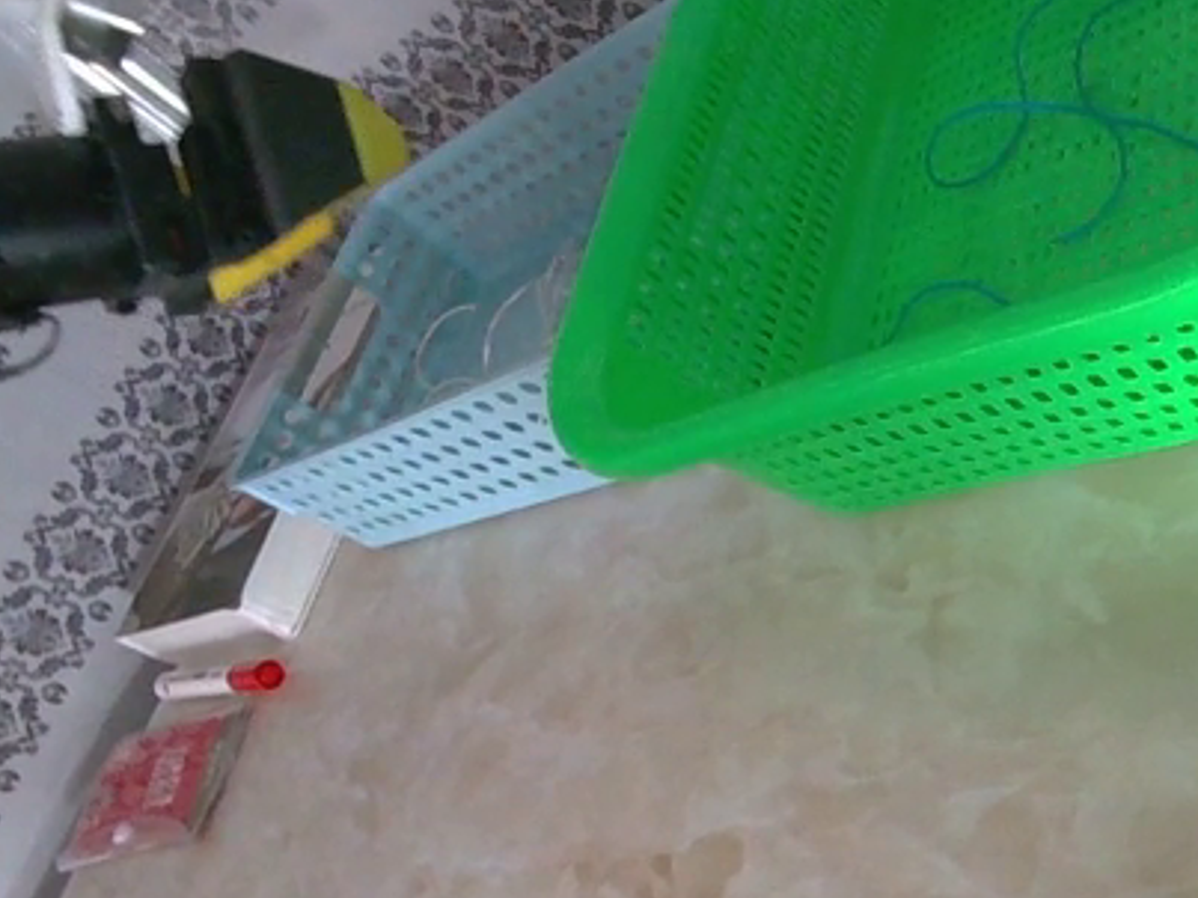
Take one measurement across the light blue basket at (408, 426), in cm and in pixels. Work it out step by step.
Real span ≈ 28.0 cm
Opposite edges: (388, 543), (632, 20)
Apparent span = √((632 - 388)² + (543 - 20)²) = 577 px
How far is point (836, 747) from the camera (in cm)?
34.7
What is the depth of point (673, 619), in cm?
42.9
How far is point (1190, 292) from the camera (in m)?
0.218
